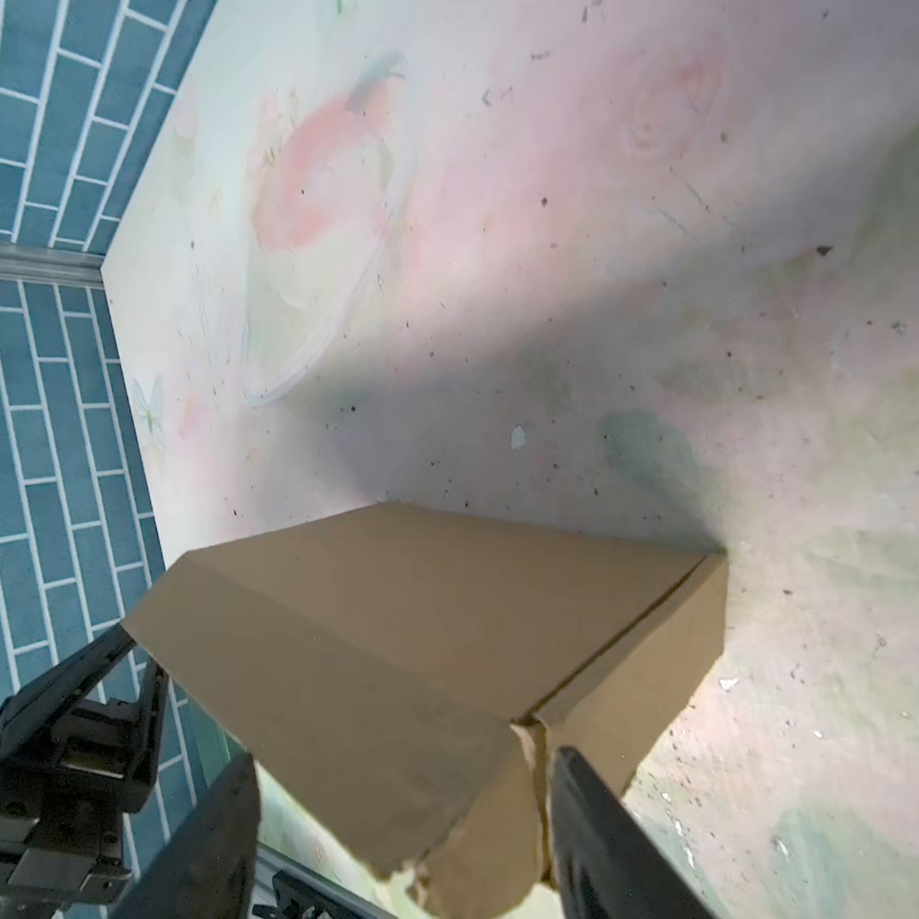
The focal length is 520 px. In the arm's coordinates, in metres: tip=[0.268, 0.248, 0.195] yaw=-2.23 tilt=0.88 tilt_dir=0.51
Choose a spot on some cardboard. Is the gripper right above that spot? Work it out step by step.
Cardboard: at (403, 645)
Going straight down, the gripper lands at: (568, 661)
Error right in the image ≈ -0.043 m
Error up in the image ≈ -0.005 m (measured in the arm's xy plane; from this camera angle, the point appears above the landing spot)
Image right, in the arm's axes = (cos(yaw), sin(yaw)) = (cos(-2.23), sin(-2.23)) = (-0.612, -0.790)
Image up, in the arm's axes = (-sin(yaw), cos(yaw)) = (0.790, -0.612)
Move = error right × image right + error up × image up = -0.043 × (-0.612, -0.790) + (-0.005) × (0.790, -0.612) = (0.022, 0.037) m
Target = tip + move = (0.268, 0.248) + (0.022, 0.037) = (0.290, 0.285) m
Distance to move = √(0.022² + 0.037²) = 0.043 m
Lined up (within 0.02 m)? 0.043 ≥ 0.02, so no
